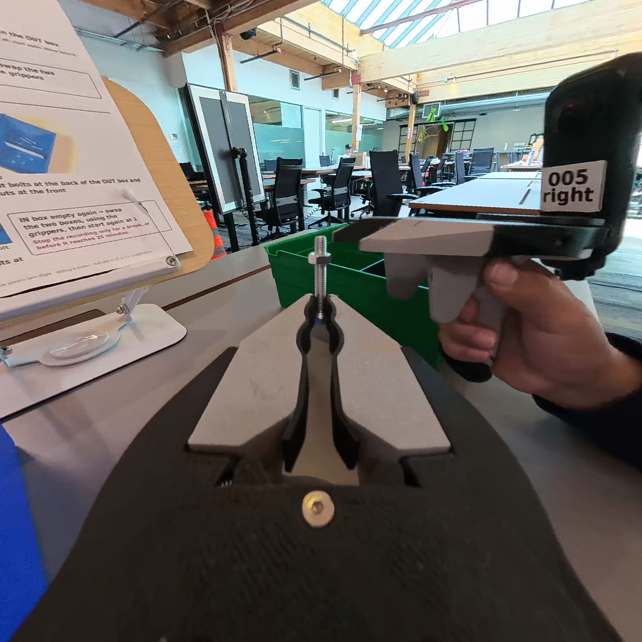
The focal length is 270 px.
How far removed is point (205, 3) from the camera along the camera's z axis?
4.313m

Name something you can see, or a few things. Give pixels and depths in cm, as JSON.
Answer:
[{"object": "nut", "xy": [320, 258], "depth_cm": 12.8}, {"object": "worktop", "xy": [222, 312], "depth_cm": 44.8}, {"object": "bolt", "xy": [320, 278], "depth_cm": 13.3}]

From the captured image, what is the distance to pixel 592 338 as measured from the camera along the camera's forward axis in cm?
16.9

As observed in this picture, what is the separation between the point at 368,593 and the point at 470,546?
0.062 ft

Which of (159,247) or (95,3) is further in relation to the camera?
(95,3)

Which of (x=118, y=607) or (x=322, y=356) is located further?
(x=322, y=356)

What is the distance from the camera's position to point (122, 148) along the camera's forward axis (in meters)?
0.309

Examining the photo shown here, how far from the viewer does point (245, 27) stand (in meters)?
4.417

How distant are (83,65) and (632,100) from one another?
19.06 inches

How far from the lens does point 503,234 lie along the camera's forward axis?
13.2 centimetres

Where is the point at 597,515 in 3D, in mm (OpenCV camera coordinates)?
(189, 133, 184)

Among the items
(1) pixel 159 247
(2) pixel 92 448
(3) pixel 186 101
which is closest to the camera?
(2) pixel 92 448

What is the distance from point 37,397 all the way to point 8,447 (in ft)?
0.263

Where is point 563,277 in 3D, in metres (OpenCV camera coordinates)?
(0.178, -0.032, 0.198)

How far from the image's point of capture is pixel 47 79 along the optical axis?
27.3cm

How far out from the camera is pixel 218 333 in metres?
0.394

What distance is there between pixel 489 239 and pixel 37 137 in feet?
1.320

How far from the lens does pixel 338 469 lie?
0.708ft
